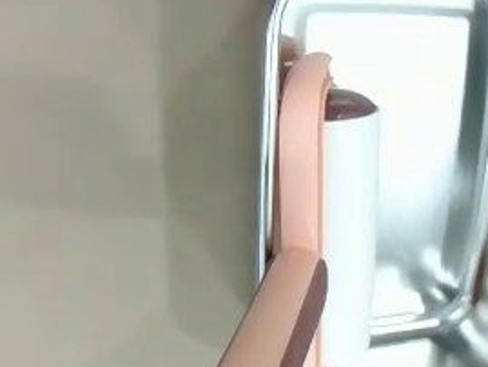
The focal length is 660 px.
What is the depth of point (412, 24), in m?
0.251
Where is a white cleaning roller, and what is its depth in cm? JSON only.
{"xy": [351, 115], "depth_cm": 21.8}
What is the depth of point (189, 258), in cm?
27.6
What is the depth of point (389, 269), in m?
0.295
